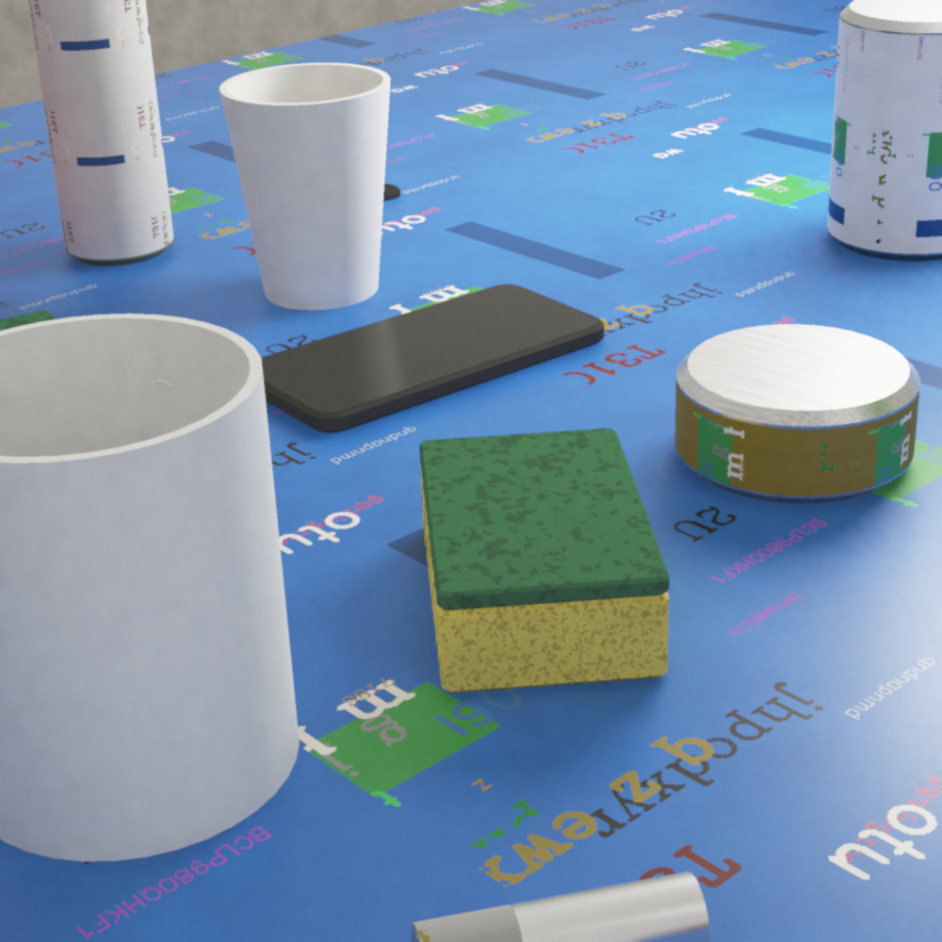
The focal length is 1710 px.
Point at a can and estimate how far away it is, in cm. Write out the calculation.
Pixel: (796, 413)
Edges: (676, 411), (917, 416)
Span in the image = √((917 − 676)² + (416 − 411)²) = 241 px
Physical span ≈ 8.2 cm
Distance from the camera = focal length × physical span / span in the image = 1710 × 8.2 / 241 = 58.2 cm
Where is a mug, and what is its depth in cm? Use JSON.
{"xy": [138, 588], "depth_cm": 39.7}
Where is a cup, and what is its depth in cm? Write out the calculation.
Pixel: (312, 177)
Edges: (304, 63), (304, 309)
Span in the image = 309 − 63 = 246 px
Physical span ≈ 11.4 cm
Distance from the camera = focal length × physical span / span in the image = 1710 × 11.4 / 246 = 79.2 cm
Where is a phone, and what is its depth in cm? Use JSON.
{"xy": [423, 356], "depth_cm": 69.2}
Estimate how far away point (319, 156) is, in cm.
72.6
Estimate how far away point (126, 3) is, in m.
0.78
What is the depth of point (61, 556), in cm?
38.9
